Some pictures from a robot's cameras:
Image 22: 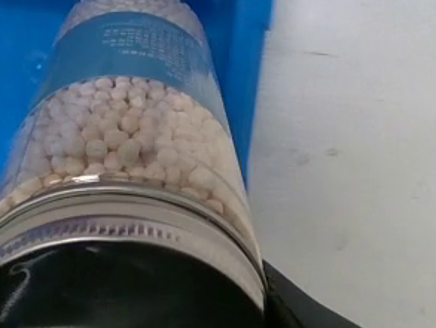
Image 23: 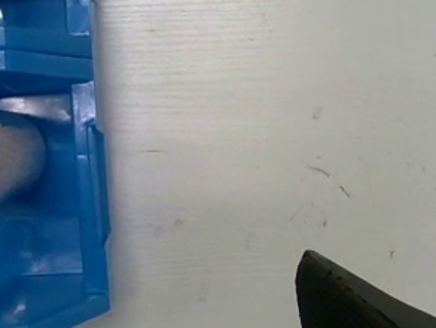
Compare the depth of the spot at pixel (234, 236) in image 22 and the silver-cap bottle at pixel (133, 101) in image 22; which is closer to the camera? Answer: Should be the spot at pixel (234, 236) in image 22.
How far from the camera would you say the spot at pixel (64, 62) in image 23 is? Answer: About 31.8 cm from the camera.
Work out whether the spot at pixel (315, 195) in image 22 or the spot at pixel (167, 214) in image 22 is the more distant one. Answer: The spot at pixel (315, 195) in image 22 is farther.
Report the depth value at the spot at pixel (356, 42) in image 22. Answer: The spot at pixel (356, 42) in image 22 sits about 30.1 cm away.
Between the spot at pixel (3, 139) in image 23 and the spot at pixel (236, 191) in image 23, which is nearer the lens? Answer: It's the spot at pixel (3, 139) in image 23.
